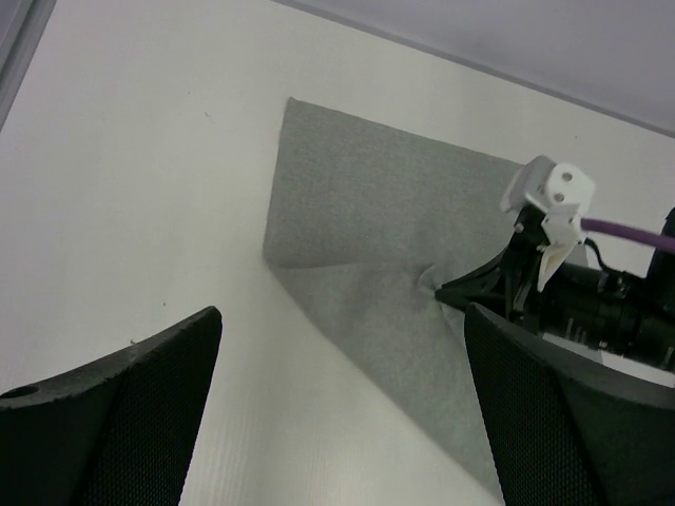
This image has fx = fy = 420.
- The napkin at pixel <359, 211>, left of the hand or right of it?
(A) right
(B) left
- (A) right
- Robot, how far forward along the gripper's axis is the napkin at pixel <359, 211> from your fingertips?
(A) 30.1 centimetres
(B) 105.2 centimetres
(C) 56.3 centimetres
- (A) 30.1 centimetres
